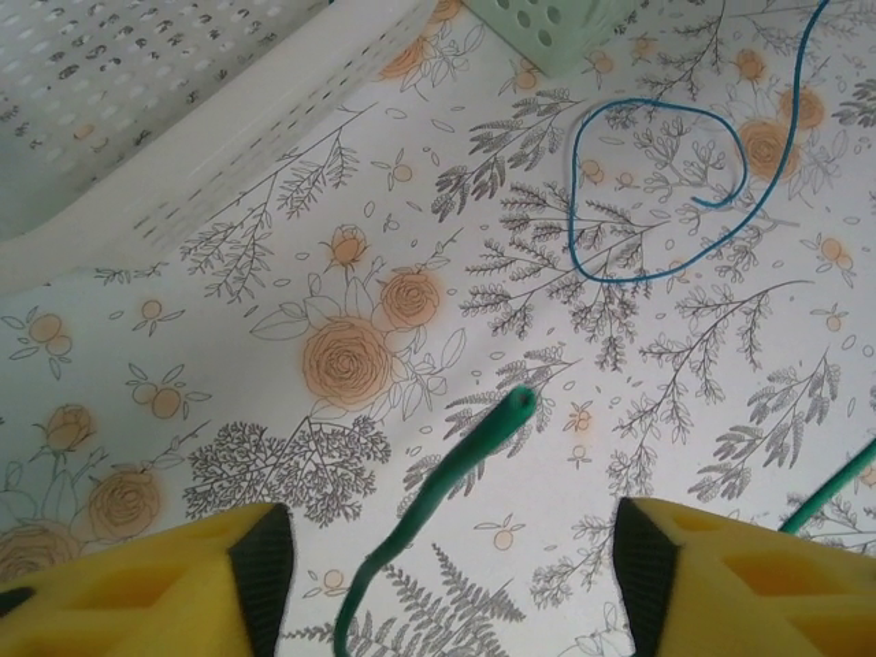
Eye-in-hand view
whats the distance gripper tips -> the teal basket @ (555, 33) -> Close to 25.1 cm.
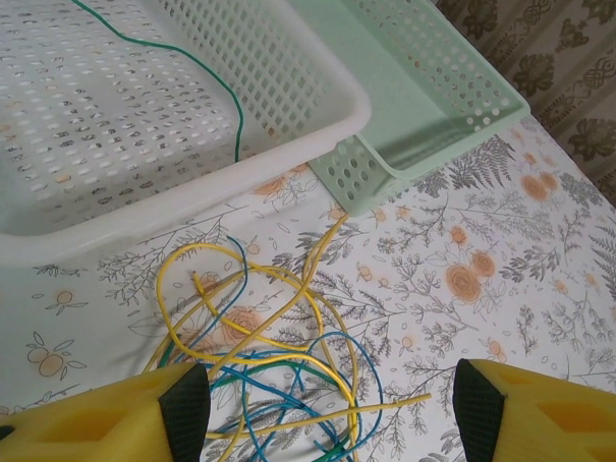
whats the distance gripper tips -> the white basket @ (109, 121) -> Close to 31.7 cm.
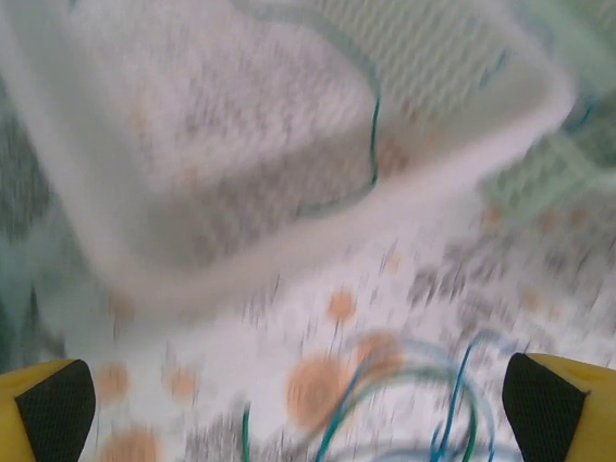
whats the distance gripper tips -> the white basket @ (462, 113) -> Close to 24.6 cm.
